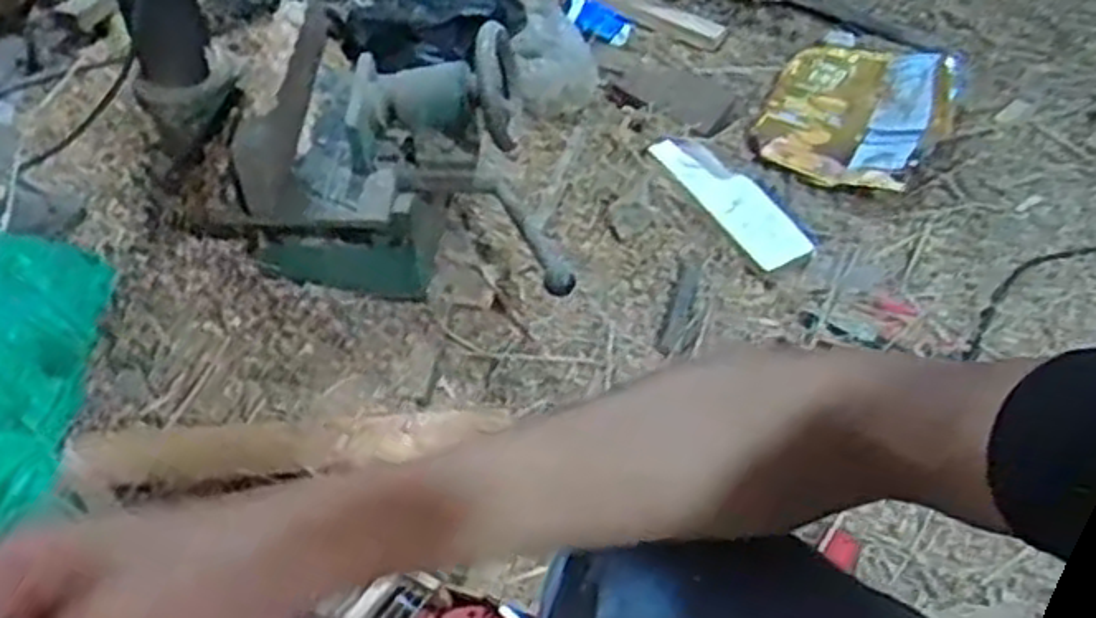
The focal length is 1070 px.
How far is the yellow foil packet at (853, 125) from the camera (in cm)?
135.9
